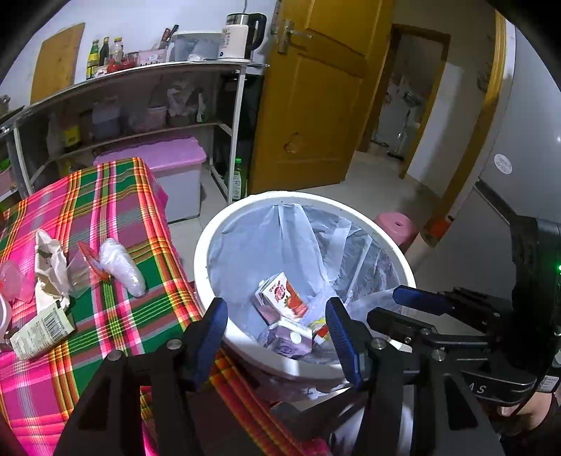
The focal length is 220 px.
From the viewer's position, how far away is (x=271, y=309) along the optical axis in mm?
286

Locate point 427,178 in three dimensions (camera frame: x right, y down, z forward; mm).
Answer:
(1671, -750, 1905)

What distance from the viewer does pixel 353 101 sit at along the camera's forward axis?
1.07 meters

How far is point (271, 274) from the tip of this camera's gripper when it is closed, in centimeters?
19.5

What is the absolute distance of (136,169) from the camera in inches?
11.76

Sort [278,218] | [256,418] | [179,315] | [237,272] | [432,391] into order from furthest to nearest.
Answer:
[278,218], [237,272], [179,315], [256,418], [432,391]

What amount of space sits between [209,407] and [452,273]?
0.71m

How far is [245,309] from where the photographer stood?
0.955ft

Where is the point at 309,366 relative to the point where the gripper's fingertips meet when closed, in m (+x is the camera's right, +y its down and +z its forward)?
(0.023, 0.051, 0.004)

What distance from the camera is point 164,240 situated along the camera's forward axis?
207mm

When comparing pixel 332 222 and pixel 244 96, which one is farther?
pixel 244 96

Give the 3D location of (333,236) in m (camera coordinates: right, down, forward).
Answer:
(0.083, -0.014, 0.313)

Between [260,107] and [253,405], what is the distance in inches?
41.01

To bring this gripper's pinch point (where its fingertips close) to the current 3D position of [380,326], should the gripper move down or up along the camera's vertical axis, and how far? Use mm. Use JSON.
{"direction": "down", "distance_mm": 25}

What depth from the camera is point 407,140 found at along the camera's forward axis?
8.913 ft

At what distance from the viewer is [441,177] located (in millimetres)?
1764

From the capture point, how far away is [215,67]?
23.91 inches

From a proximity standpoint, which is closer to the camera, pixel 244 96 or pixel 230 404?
pixel 230 404

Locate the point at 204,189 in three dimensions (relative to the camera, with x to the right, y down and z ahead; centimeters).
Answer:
(-43.3, -32.4, 118.3)

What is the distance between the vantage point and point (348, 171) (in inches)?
71.33

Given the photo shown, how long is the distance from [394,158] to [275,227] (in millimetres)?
3335

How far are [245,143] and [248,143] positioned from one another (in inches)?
0.69

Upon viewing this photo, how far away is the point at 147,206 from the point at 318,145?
1166 mm

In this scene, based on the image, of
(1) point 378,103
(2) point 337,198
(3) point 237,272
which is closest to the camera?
(3) point 237,272

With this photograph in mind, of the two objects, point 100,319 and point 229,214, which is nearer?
point 100,319

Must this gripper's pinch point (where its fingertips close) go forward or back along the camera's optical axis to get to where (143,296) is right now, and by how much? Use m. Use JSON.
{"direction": "forward", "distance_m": 0.024}

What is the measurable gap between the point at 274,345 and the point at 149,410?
0.563 feet
